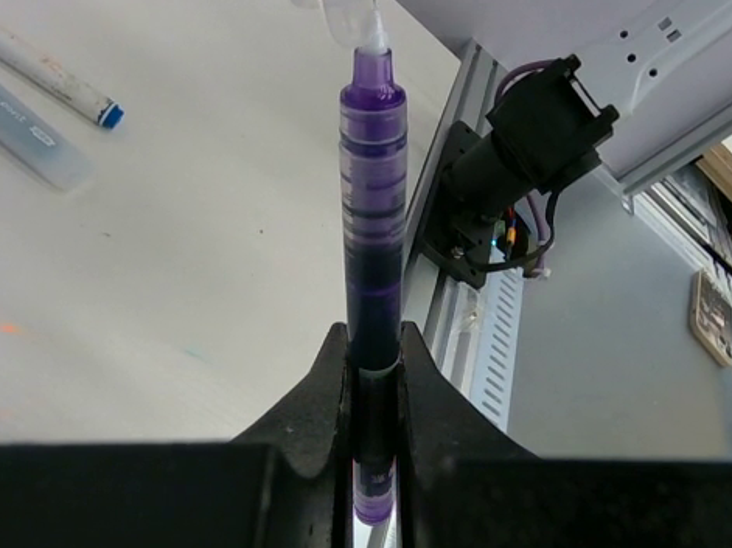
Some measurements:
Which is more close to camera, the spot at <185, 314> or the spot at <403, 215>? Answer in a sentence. The nearer one is the spot at <403, 215>.
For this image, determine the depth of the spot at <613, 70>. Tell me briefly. 425 mm, roughly.
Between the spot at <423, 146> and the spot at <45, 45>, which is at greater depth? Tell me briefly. the spot at <423, 146>
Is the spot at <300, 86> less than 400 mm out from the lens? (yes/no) No.
